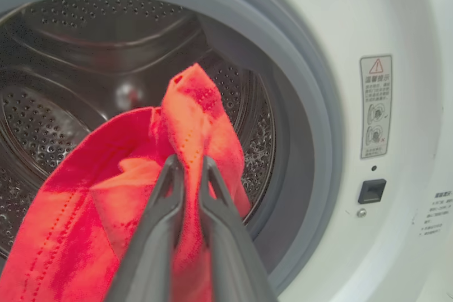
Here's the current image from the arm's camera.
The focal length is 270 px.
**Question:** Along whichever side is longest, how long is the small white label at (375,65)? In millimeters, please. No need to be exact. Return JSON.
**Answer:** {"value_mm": 65}

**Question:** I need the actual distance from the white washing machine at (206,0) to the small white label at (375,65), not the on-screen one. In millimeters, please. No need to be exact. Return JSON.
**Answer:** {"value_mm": 109}

